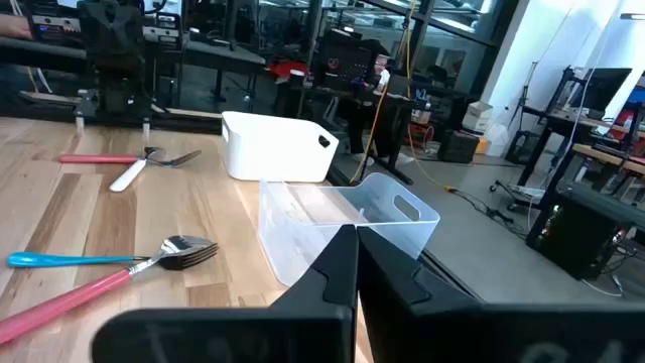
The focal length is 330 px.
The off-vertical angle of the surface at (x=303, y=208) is 89°.
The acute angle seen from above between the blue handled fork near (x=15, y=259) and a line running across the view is 19°.
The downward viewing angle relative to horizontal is 23°.
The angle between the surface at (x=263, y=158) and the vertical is 5°.
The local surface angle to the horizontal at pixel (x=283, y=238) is 87°.
